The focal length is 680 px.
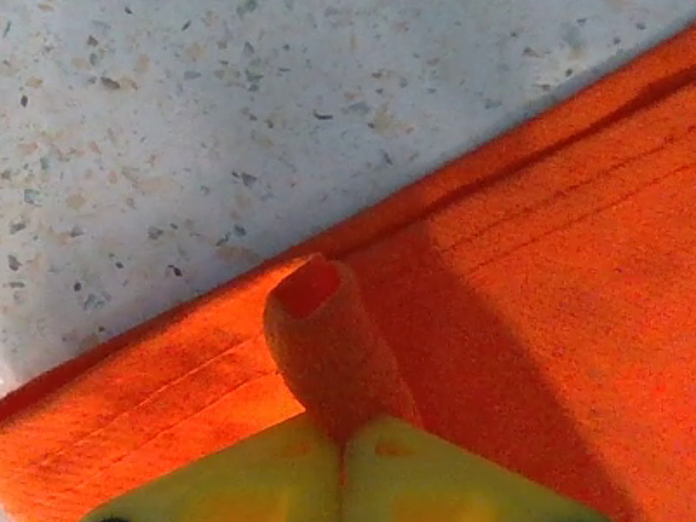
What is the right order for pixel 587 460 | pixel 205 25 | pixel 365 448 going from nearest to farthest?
pixel 365 448
pixel 205 25
pixel 587 460

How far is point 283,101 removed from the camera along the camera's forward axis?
0.402 feet

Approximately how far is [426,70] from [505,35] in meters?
0.02

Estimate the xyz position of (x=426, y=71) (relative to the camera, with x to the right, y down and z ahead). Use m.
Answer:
(0.015, -0.035, 0.124)

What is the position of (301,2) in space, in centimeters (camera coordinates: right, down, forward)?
(-0.8, -4.7, 11.9)

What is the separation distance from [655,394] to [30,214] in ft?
0.42

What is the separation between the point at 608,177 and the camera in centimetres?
13.0

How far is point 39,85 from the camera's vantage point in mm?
118

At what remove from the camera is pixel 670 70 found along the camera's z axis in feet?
0.42

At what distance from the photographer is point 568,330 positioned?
136 mm

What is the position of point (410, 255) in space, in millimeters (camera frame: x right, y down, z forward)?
(12, -1, 129)

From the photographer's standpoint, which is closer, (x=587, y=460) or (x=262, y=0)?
(x=262, y=0)

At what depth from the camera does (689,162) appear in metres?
0.13

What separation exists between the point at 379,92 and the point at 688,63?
6.0cm

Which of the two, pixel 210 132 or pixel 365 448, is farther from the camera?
pixel 210 132

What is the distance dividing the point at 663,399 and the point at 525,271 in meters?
0.04

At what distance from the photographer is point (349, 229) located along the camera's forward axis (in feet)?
0.42

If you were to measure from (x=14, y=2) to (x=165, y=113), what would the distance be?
0.03 metres

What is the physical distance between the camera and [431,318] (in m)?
0.13

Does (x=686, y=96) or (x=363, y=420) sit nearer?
(x=363, y=420)

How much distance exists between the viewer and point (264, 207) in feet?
0.41

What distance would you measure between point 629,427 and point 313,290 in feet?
0.26

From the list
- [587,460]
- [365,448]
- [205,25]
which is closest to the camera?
[365,448]
